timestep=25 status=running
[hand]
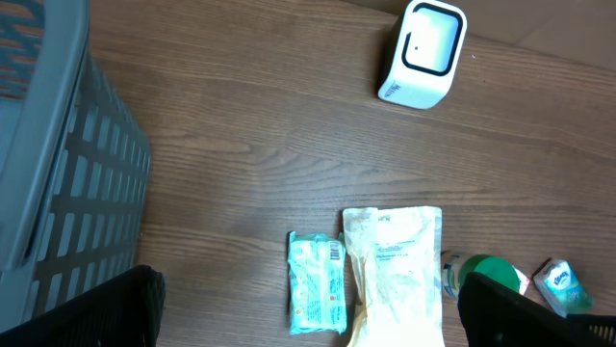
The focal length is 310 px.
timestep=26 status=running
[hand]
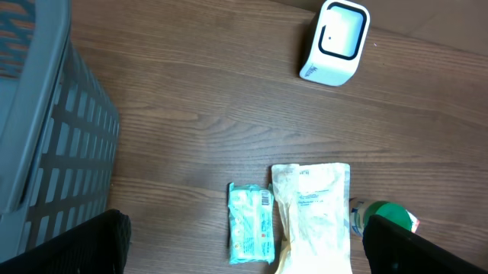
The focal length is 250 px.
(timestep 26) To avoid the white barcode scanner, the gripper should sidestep left.
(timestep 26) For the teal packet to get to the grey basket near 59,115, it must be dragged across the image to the left.
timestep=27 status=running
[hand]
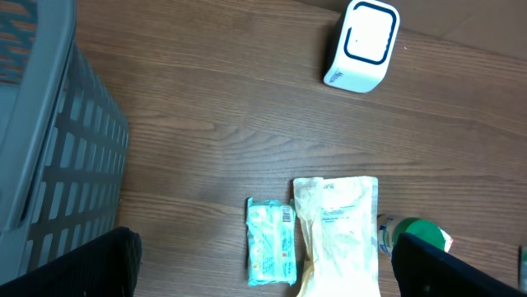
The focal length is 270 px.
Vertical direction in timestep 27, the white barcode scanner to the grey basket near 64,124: down.
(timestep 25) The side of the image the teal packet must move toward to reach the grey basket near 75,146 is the left.
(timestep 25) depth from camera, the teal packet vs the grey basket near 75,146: farther
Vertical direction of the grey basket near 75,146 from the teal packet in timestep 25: up
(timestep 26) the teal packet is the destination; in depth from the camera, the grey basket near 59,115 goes farther
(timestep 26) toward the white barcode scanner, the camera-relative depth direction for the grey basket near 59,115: farther
